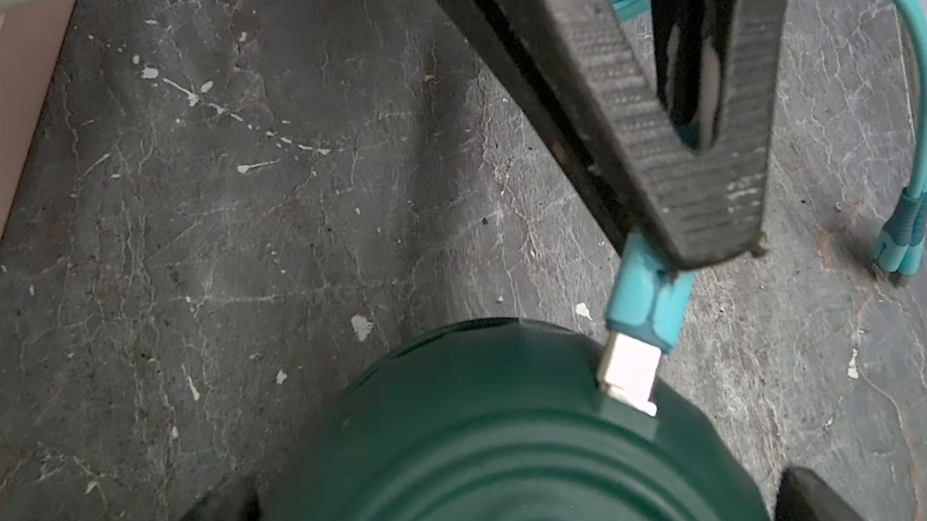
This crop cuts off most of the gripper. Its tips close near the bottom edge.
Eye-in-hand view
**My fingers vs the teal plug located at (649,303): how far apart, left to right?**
Right 0.018m.

